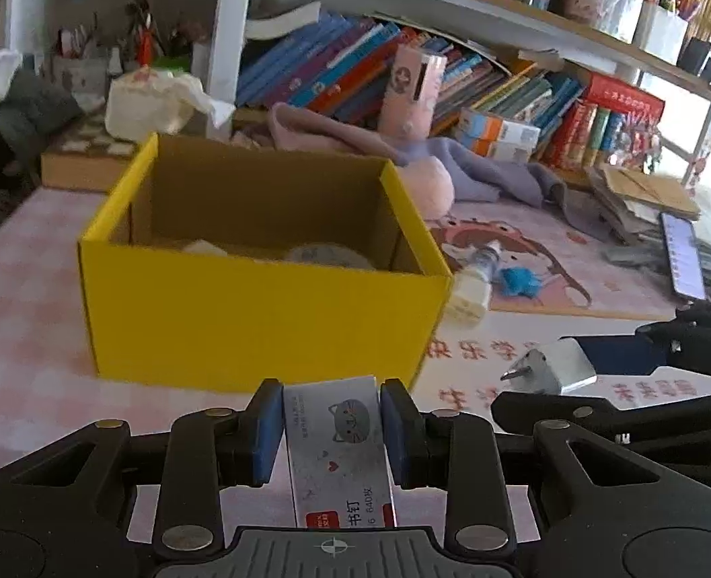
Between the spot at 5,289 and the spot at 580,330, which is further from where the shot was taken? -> spot at 580,330
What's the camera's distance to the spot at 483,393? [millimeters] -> 411
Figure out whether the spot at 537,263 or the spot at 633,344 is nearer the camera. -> spot at 633,344
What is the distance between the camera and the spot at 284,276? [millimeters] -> 298
